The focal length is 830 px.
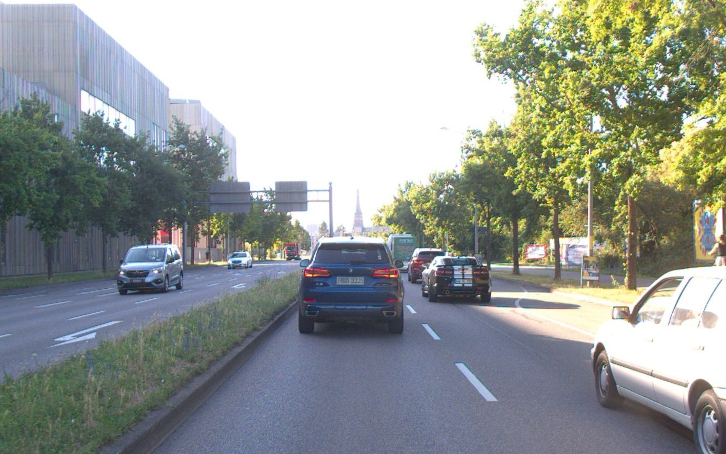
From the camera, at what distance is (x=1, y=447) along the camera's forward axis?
16.7 feet

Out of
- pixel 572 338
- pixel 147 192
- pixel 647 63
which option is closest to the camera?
pixel 572 338

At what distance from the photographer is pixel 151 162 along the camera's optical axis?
218ft

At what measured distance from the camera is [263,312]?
664 inches

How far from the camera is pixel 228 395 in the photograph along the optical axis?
8.95 m

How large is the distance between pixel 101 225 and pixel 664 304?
6340 centimetres

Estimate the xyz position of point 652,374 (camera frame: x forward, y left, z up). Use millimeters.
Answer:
(7082, -2501, -1217)

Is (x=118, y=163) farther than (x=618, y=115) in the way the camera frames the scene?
Yes

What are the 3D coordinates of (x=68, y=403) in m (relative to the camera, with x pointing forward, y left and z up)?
(6.52, 2.31, -1.32)

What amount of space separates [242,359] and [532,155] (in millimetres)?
26021

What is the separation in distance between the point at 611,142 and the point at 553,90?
11.1 ft

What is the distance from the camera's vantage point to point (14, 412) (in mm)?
6089

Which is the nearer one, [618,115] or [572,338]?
[572,338]

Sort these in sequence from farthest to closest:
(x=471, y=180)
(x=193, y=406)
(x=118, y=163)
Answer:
(x=118, y=163) > (x=471, y=180) > (x=193, y=406)

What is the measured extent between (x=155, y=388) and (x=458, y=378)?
395 centimetres

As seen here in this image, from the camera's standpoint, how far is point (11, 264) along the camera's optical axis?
57.5 m

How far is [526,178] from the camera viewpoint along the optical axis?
36.2 meters

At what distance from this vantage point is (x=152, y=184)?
6354 centimetres

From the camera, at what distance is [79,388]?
24.3ft

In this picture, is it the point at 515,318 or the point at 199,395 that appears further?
the point at 515,318

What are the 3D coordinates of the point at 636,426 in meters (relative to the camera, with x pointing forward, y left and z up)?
(7.28, -2.43, -1.69)

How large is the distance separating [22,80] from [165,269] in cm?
4705

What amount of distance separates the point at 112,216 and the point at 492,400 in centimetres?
5012
